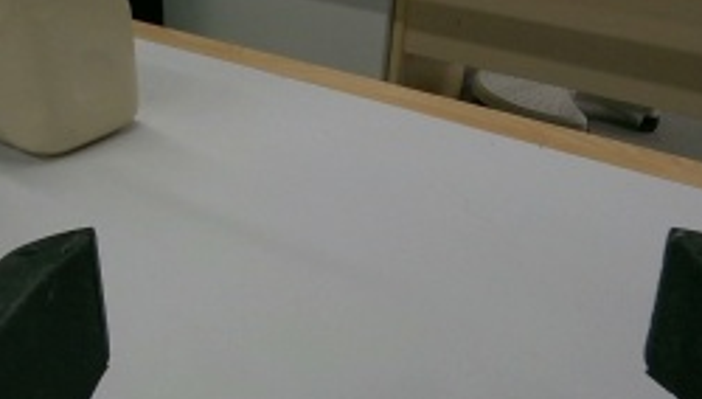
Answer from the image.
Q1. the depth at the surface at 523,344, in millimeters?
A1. Approx. 237 mm

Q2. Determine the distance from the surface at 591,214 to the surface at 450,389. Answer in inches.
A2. Approx. 6.1 in

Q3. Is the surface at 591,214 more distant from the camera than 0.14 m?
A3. Yes

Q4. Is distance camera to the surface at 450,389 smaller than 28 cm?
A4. Yes

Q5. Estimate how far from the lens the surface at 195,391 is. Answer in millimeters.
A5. Approx. 203 mm

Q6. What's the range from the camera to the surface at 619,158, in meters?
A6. Approx. 0.437 m

